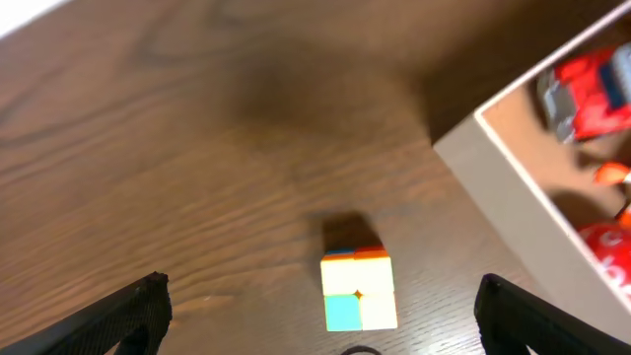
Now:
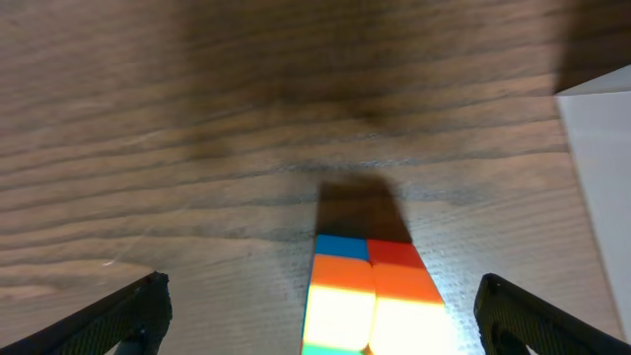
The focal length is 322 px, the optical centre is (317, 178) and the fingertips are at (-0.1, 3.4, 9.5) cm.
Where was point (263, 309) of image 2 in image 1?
[303, 310]
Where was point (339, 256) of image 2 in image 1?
[337, 254]
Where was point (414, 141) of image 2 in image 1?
[368, 187]
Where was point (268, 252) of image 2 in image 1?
[301, 270]
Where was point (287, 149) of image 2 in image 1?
[301, 207]
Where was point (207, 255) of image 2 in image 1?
[266, 279]
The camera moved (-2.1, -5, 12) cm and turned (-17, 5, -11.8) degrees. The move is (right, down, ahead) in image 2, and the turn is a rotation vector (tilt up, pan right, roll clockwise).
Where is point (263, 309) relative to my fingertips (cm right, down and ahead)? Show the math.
Same point in image 1: (303, 310)
Lens distortion: small
Without the rotation = (303, 310) rotated by (17, -5, 11.8) degrees = (261, 201)
Shift in y = 201 − 309 = -108 px
Pixels from centre = 201 − 178 = 23 px
Depth = (focal length × move down − pixels from centre × move ahead) ÷ shift = (322 × (-5) − 23 × 12) ÷ (-108) = (-1610 − 276) ÷ (-108) = -1886 ÷ (-108) = 17.5 cm
Right of the camera = (x − centre x) × depth ÷ focal length = (263 − 317) × 17.5 ÷ 322 = -2.9 cm
Down from the camera = (y − centre y) × depth ÷ focal length = (309 − 178) × 17.5 ÷ 322 = 7.1 cm
Offset = (right, down, depth) − fingertips = (-2.9, 7.1, 17.5) − (-0.1, 3.4, 9.5) = (-2.8, 3.7, 8.0) cm
Would closing now pinch that exact spot? no
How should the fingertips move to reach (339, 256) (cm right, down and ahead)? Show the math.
Same point in image 1: (337, 254)
Lens distortion: small
Without the rotation = (337, 254) rotated by (17, -5, 11.8) degrees = (303, 157)
Shift in y = 157 − 256 = -99 px
Pixels from centre = 157 − 178 = -21 px
Depth = (focal length × move down − pixels from centre × move ahead) ÷ shift = (322 × (-5) − (-21) × 12) ÷ (-99) = (-1610 − (-252)) ÷ (-99) = -1358 ÷ (-99) = 13.7 cm
Right of the camera = (x − centre x) × depth ÷ focal length = (339 − 317) × 13.7 ÷ 322 = 0.9 cm
Down from the camera = (y − centre y) × depth ÷ focal length = (256 − 178) × 13.7 ÷ 322 = 3.3 cm
Offset = (right, down, depth) − fingertips = (0.9, 3.3, 13.7) − (-0.1, 3.4, 9.5) = (1.0, -0.1, 4.2) cm
Would closing now pinch that exact spot? no
